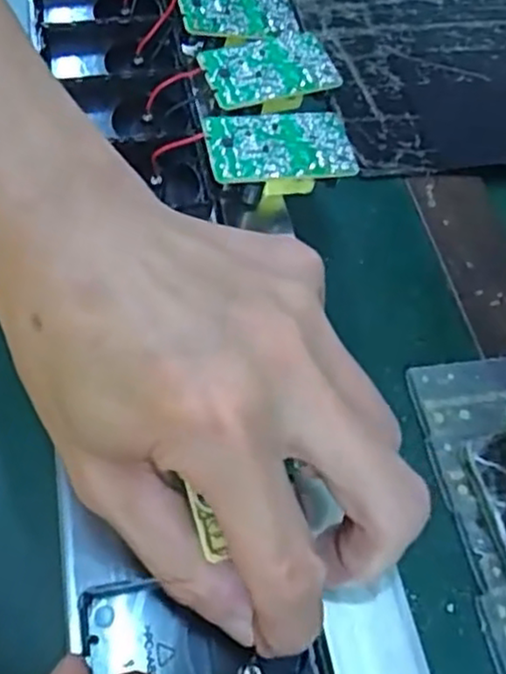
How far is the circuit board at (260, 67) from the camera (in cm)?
34.0
